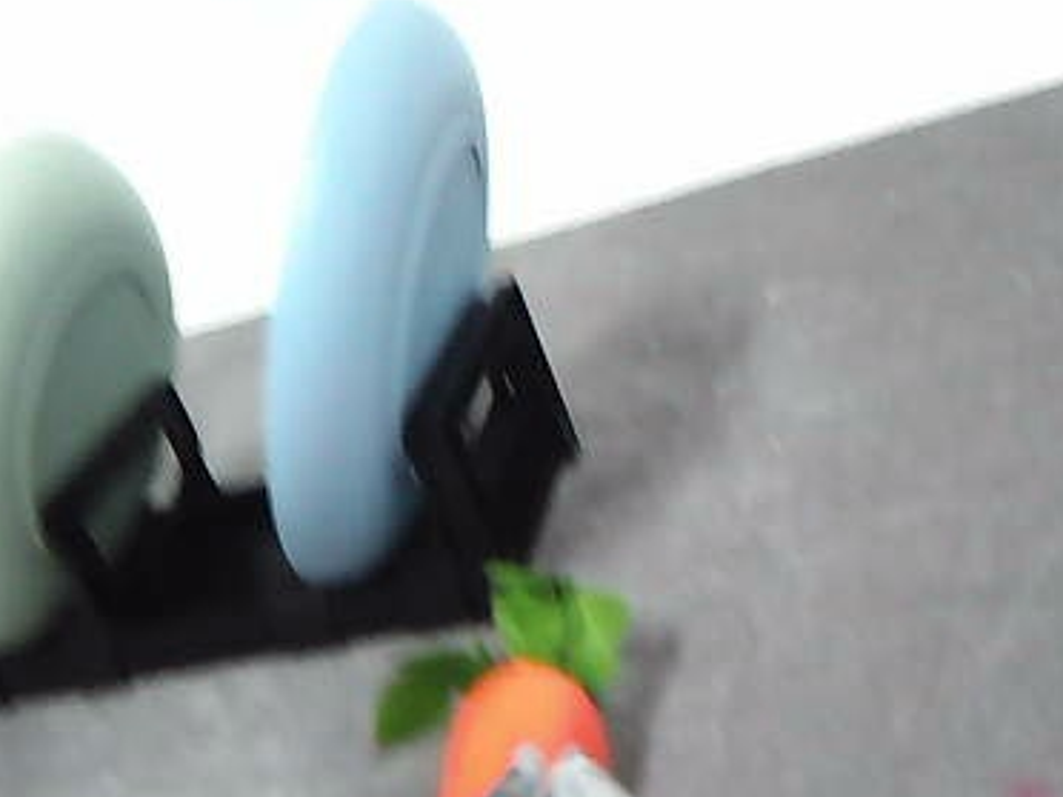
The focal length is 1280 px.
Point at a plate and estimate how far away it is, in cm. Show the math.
Pixel: (387, 269)
Edges: (311, 581), (441, 22)
Apparent size = √((441 − 311)² + (581 − 22)²) = 574 px
True size ≈ 18.2 cm
Depth = focal length × true size ÷ apparent size = 1280 × 18.2 ÷ 574 = 40.6 cm
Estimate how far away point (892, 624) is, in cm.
37.3
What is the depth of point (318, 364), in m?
0.376
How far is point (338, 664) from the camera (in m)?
0.460
